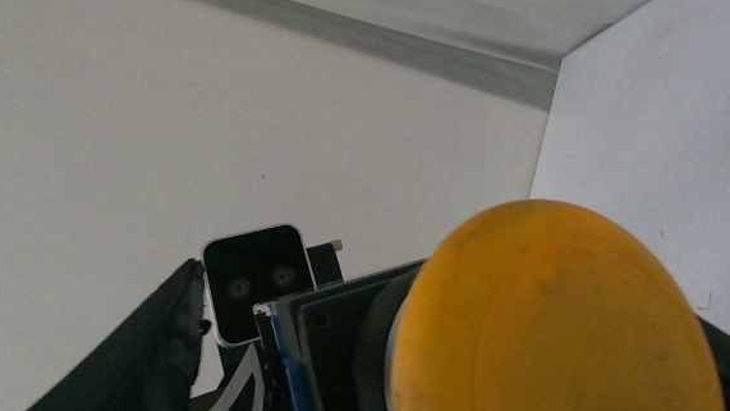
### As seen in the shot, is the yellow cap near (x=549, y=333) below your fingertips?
Yes

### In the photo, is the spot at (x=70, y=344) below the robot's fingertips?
Yes

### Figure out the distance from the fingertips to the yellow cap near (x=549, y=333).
Around 1.8 inches

